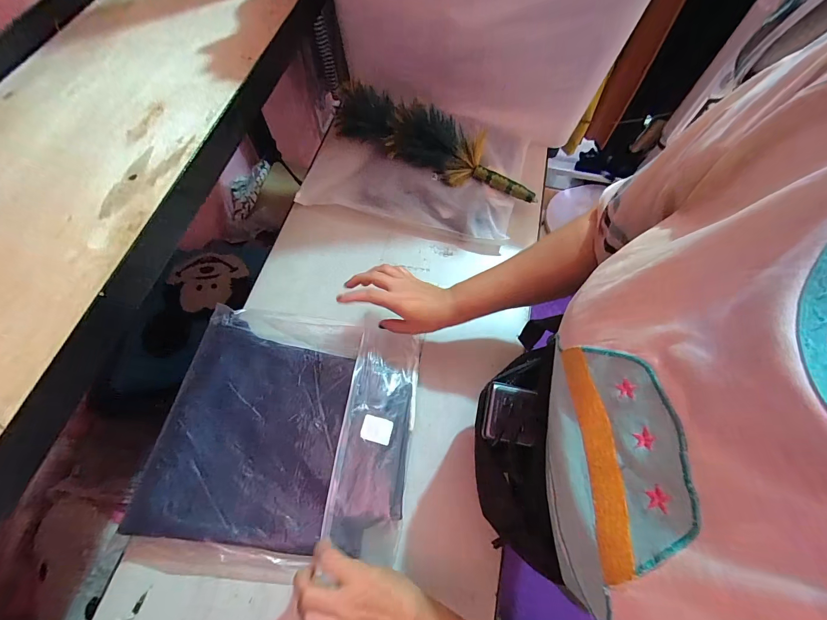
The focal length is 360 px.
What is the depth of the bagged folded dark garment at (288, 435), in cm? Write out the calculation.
Opposite edges: (134, 489), (403, 521)
Physical span: about 35.9 cm
Span in the image = sqrt((403 - 134)^2 + (521 - 489)^2) = 271 px
Depth = focal length * physical span / span in the image = 360 * 35.9 / 271 = 47.7 cm
